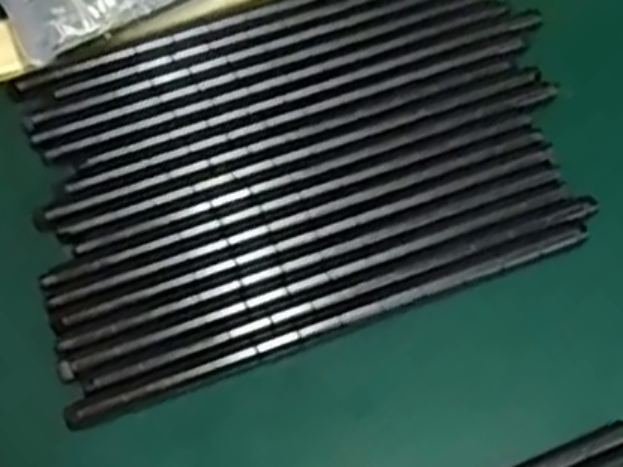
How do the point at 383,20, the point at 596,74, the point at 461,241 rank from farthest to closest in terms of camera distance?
the point at 596,74 > the point at 383,20 > the point at 461,241

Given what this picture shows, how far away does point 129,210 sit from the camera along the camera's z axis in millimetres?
346

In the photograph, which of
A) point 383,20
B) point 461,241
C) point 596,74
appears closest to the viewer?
point 461,241

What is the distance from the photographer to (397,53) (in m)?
0.38

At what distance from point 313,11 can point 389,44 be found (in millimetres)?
32

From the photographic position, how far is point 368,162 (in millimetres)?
353

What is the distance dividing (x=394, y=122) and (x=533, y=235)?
6.4 centimetres

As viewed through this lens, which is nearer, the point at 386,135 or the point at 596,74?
the point at 386,135

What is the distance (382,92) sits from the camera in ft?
1.22

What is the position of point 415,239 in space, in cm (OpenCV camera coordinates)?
(3.4, 0.2, 33.8)

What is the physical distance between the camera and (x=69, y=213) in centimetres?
34.4

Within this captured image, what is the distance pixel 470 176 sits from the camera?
35.2 cm

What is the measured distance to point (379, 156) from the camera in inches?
13.98

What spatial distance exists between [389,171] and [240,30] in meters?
0.08

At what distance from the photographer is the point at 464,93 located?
370mm

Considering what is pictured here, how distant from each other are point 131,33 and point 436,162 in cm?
12.2

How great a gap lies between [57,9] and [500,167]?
164 millimetres

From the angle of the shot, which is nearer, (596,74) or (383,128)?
(383,128)

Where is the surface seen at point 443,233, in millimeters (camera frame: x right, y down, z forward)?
(44, 0, 340)

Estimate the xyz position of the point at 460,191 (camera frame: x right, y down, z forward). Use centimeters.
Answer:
(5.0, -1.4, 34.7)

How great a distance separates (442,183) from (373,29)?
71mm

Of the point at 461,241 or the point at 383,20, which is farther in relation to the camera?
the point at 383,20

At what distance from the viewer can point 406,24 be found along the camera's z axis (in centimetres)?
38.6
